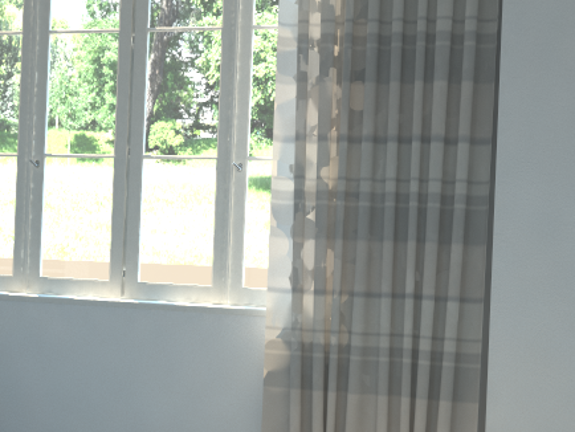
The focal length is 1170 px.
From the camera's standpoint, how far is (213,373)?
5.34m

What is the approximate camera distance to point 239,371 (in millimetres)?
5297

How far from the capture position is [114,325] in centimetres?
551

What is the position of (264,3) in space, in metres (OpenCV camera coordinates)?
(-0.11, -0.98, 5.43)

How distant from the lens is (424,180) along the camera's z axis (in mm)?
4995

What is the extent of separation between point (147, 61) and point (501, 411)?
2.33 meters

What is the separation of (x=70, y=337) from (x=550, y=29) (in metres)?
2.61

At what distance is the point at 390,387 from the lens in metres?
5.00

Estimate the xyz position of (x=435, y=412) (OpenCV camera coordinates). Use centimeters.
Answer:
(62, 83, 492)

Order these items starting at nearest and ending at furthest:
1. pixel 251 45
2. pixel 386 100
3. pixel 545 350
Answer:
pixel 545 350 → pixel 386 100 → pixel 251 45

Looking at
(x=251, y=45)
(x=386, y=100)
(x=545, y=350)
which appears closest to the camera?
(x=545, y=350)

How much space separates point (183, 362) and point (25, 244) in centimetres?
105

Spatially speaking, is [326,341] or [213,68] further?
[213,68]

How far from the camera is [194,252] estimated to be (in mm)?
5503

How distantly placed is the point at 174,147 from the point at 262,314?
922 millimetres

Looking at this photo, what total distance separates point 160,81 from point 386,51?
1.14 meters

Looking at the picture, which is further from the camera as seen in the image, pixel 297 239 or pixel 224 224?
pixel 224 224

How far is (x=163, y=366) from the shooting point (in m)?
5.42

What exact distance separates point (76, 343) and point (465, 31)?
2320 mm

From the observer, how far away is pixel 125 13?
5659mm

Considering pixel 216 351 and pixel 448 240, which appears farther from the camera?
pixel 216 351

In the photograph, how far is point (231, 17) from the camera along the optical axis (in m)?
5.48

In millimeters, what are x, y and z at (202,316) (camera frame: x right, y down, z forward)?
(-391, 458, 5364)
